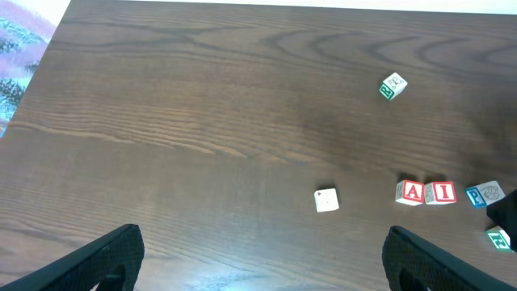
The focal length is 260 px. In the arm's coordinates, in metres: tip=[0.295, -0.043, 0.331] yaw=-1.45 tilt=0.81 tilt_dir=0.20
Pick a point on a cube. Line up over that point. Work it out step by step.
Cube: at (409, 188)
Where the gripper would land: (276, 240)
Error right in the picture ≈ 0.201 m
Error up in the picture ≈ 0.074 m
Picture right, in the arm's axes = (cos(yaw), sin(yaw)) = (cos(-1.45), sin(-1.45)) = (0.121, -0.993)
Picture up, in the arm's axes = (-sin(yaw), cos(yaw)) = (0.993, 0.121)
Move = error right · picture right + error up · picture up = 0.201 · (0.121, -0.993) + 0.074 · (0.993, 0.121) = (0.098, -0.191) m
Target = tip + move = (0.295, -0.043) + (0.098, -0.191) = (0.393, -0.234) m
Distance to move = √(0.098² + (-0.191)²) = 0.215 m
Lined up before moving (within 0.02 m)? 0.215 ≥ 0.02, so no
